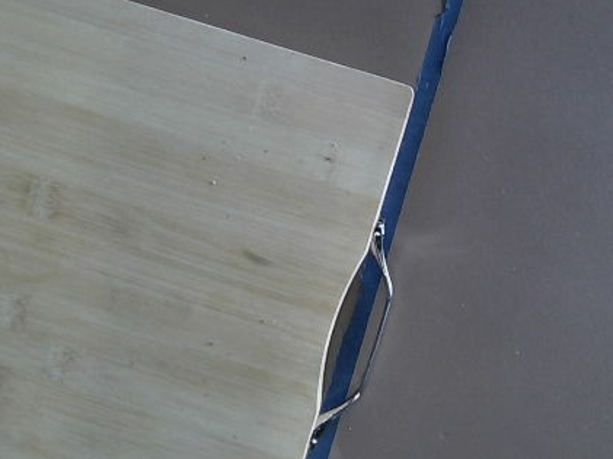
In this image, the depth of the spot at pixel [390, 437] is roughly 33.7 centimetres.
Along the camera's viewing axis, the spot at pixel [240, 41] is 32.7 centimetres out.
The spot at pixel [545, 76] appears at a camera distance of 31.6 centimetres.
